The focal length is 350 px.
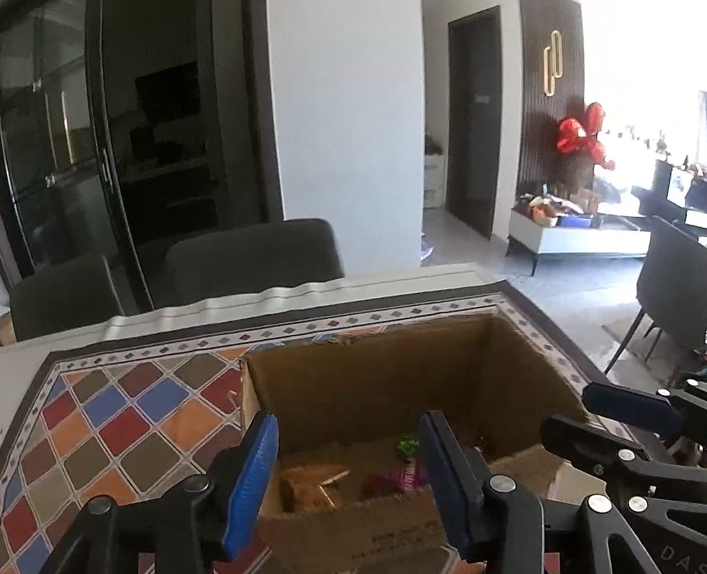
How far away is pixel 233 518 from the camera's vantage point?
0.066 metres

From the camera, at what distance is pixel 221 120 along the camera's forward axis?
1293mm

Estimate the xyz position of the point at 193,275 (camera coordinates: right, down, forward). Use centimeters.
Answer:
(-32.2, -3.0, 64.6)

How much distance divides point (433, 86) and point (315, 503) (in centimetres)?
389.0

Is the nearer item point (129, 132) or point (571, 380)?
point (571, 380)

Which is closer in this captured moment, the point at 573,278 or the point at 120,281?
the point at 120,281

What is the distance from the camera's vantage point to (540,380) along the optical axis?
243 mm

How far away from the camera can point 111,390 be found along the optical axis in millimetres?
417

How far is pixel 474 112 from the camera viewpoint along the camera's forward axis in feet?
9.489

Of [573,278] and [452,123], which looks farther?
[452,123]

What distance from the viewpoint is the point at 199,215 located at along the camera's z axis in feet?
9.683

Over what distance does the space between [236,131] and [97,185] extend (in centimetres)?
67.2

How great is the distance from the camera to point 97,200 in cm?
120.8

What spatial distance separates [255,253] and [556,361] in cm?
58.0

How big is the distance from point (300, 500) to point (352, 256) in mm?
1301

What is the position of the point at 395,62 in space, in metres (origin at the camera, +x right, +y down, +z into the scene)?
(0.166, -0.892, 1.142)

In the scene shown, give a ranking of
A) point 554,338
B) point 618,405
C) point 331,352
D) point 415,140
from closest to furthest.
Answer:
1. point 618,405
2. point 331,352
3. point 554,338
4. point 415,140

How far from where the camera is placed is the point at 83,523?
0.048 metres

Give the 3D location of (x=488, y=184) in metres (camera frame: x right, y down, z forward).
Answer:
(1.233, -0.970, 2.911)

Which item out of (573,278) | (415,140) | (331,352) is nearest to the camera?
(331,352)

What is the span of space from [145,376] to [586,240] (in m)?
2.739

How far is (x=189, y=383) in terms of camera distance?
1.432 ft

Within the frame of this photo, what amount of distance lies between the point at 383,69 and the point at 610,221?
2401 millimetres
